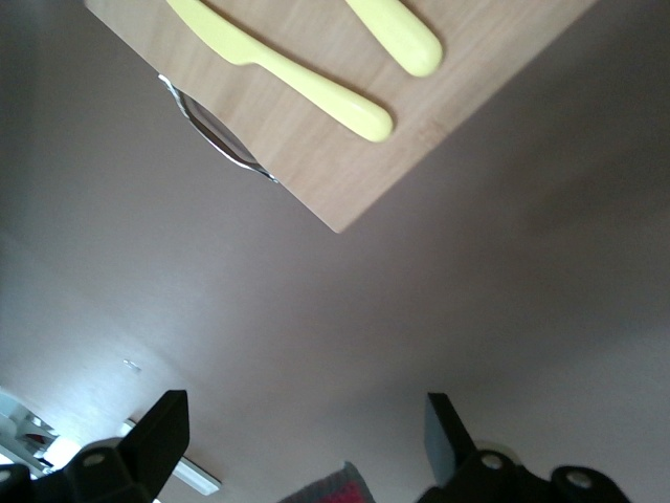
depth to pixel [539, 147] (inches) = 9.2
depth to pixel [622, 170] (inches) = 8.9
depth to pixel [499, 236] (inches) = 10.9
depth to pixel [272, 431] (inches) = 23.1
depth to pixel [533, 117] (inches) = 8.9
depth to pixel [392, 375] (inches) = 16.1
